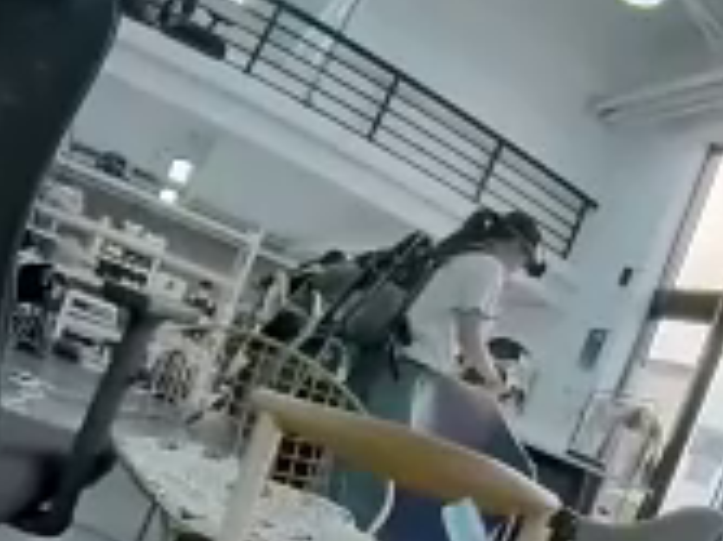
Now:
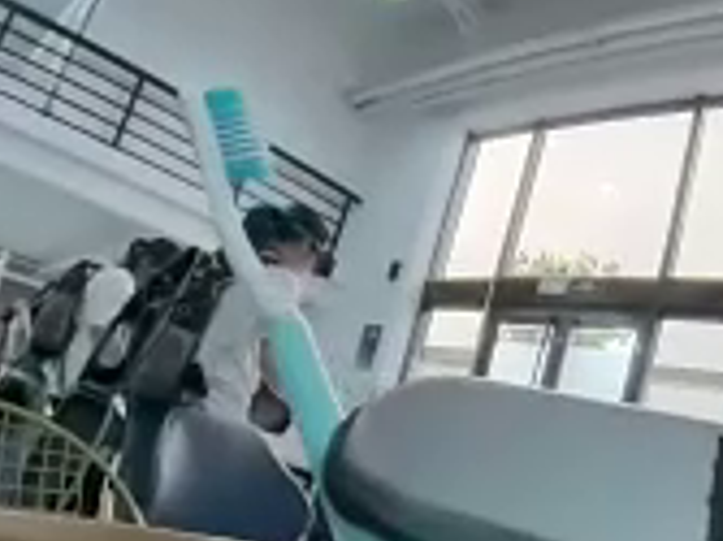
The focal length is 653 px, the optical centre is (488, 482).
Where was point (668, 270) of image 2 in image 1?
out of view
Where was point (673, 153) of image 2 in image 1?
out of view
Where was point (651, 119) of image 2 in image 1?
out of view
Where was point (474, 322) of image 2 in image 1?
[699, 335]
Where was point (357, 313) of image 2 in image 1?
[585, 316]
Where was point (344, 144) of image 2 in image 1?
[585, 150]
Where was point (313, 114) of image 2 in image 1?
[557, 119]
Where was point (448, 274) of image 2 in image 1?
[678, 285]
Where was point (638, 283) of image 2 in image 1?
out of view
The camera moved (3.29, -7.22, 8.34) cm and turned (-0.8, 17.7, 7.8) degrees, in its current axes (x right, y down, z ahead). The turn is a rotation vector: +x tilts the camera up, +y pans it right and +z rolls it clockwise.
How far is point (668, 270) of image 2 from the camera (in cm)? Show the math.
Match in image 1: out of view, so can't triangulate
Depth by eye ≈ 481.2 cm
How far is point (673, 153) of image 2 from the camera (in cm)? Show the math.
Match in image 1: out of view, so can't triangulate
Depth by eye ≈ 493.5 cm
